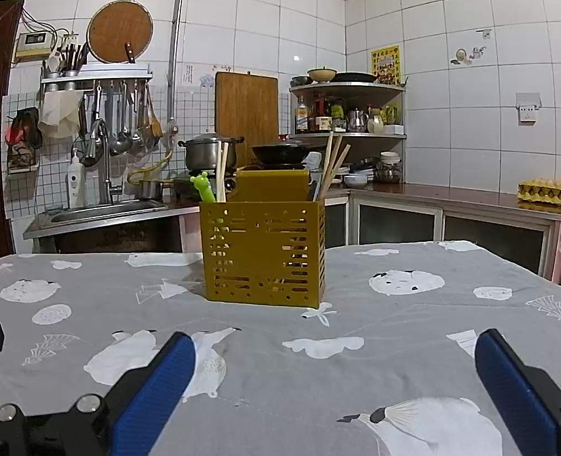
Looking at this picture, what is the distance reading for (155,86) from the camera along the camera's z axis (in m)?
1.66

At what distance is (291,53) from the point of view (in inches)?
83.22

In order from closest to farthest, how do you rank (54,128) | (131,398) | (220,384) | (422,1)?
(131,398) → (220,384) → (54,128) → (422,1)

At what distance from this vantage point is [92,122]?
1450 mm

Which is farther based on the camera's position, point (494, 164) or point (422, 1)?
point (422, 1)

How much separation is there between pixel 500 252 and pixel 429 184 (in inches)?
35.41

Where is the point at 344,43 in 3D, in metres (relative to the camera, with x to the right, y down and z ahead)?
(0.453, -1.448, 2.359)

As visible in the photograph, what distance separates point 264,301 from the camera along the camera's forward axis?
1.407ft

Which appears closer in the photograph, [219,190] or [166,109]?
[219,190]

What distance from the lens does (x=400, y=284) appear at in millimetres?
461

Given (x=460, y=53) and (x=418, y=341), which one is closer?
(x=418, y=341)

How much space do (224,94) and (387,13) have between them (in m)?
1.31

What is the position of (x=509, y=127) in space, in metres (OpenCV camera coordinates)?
(1.219, -0.564, 1.484)

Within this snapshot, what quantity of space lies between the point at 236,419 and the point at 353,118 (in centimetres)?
206.4

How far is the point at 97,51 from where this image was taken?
140.8 cm

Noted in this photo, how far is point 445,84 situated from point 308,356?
2.01 meters

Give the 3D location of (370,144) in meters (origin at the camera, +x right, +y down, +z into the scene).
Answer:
(0.605, -0.575, 2.217)

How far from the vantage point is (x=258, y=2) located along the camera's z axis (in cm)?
189.3

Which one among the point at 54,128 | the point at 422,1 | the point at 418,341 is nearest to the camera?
the point at 418,341

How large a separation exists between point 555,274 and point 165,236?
1551mm

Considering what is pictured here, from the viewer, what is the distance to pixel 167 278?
521 millimetres

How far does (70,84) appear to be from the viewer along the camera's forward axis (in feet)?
4.32

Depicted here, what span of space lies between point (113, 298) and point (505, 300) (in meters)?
0.54
